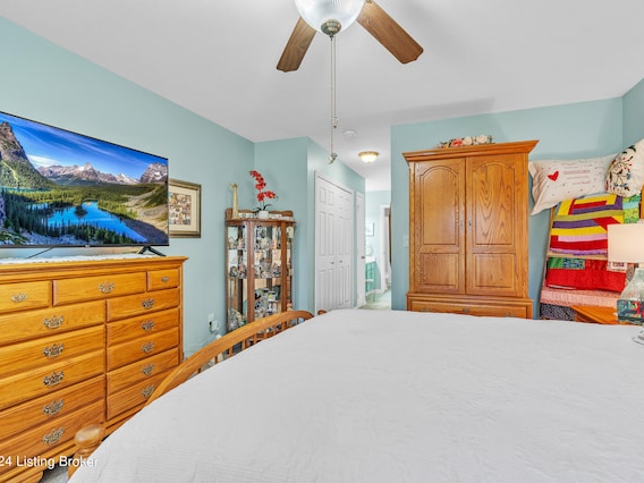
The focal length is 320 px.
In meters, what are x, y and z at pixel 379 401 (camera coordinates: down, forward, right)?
(0.40, 0.80, 0.14)

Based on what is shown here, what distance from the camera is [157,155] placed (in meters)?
2.79

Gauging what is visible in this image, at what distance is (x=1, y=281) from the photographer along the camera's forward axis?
1.51m

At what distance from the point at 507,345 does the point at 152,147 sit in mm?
3017

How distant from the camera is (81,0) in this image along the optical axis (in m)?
1.81

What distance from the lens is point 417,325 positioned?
5.02 ft

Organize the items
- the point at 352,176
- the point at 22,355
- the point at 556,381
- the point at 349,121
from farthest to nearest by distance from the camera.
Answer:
the point at 352,176
the point at 349,121
the point at 22,355
the point at 556,381

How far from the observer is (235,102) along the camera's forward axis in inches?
120

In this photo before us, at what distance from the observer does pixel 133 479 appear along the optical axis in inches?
25.7

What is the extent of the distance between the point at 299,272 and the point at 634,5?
11.6ft

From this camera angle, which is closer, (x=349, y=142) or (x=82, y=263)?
(x=82, y=263)

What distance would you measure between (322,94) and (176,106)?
4.62 ft

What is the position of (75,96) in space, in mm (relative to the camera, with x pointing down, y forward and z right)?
(-1012, 2327, -1723)

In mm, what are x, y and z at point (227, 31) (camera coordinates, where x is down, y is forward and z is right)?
(-1303, 2024, -584)

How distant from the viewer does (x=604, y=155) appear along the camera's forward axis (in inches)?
113

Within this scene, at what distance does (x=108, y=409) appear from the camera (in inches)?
76.3

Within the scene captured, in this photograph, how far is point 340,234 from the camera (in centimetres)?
506

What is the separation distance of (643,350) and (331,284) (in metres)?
3.71

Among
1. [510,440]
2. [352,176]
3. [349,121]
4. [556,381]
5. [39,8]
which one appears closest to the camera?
[510,440]

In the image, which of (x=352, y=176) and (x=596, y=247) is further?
(x=352, y=176)

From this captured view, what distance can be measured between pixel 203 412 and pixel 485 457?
611 millimetres

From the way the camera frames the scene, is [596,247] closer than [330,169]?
Yes

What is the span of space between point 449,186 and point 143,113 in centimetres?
270
